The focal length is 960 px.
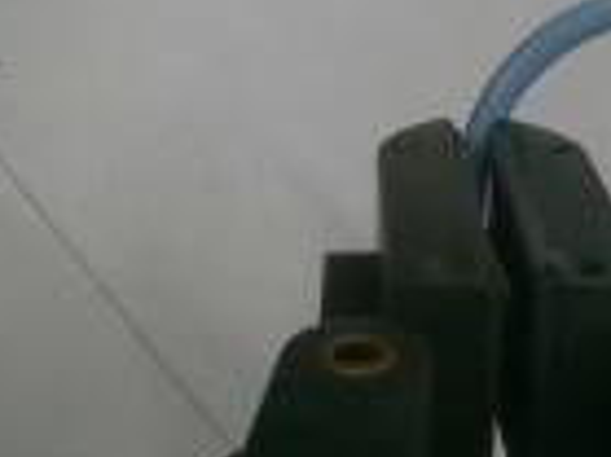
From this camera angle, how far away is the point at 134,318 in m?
0.196

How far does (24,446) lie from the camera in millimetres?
189

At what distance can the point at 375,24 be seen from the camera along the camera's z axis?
0.215 metres

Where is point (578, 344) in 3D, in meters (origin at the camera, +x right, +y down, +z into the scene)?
(0.021, 0.009, 0.074)

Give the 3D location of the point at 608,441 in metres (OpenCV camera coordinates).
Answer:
(0.024, 0.017, 0.075)

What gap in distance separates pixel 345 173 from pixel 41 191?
0.064 metres

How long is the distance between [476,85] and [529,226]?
0.133 m

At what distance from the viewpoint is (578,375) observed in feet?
0.243

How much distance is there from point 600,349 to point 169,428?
0.129 metres

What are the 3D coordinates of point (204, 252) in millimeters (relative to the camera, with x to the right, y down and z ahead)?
(-20, 5, 200)

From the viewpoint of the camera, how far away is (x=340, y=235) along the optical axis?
20.0 cm

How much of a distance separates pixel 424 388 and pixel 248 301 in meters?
0.131

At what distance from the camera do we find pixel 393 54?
21.3cm

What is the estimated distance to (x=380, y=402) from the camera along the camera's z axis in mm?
65

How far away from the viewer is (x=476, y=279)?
0.249ft

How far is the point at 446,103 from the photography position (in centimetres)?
20.9

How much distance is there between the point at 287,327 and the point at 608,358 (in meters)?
0.124

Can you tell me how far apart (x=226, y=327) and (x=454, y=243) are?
0.392 feet
